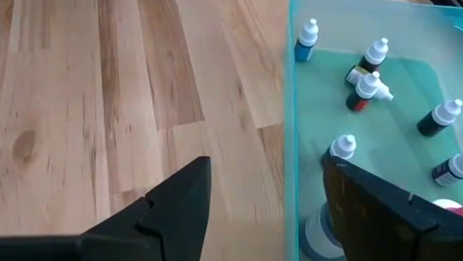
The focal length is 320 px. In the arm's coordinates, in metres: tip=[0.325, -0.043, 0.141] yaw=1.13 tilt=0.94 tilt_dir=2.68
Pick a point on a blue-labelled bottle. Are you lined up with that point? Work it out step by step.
Blue-labelled bottle: at (308, 36)
Where the gripper would land, going straight down: (249, 251)
Gap right in the image ≈ 0.056 m
Gap up in the image ≈ 0.186 m
Image right, in the arm's axes = (cos(yaw), sin(yaw)) = (cos(1.13), sin(1.13)) = (0.427, 0.904)
Image up, in the arm's axes = (-sin(yaw), cos(yaw)) = (-0.904, 0.427)
Move = gap right × image right + gap up × image up = 0.056 × (0.427, 0.904) + 0.186 × (-0.904, 0.427) = (-0.144, 0.130) m
New position = tip + move = (0.325, -0.043) + (-0.144, 0.130) = (0.181, 0.087) m
Distance to move = √((-0.144)² + 0.130²) = 0.194 m
Lined up (within 0.02 m)? 0.194 ≥ 0.02, so no
